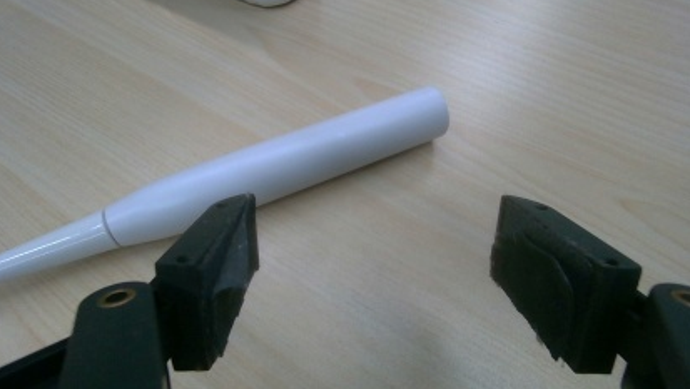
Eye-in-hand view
Q1. What distance is the surface at (27, 95) from the camera at (cm)?
A1. The depth of the surface at (27, 95) is 19.0 centimeters.

Q2. Can you see the wand? True or false?
A2. true

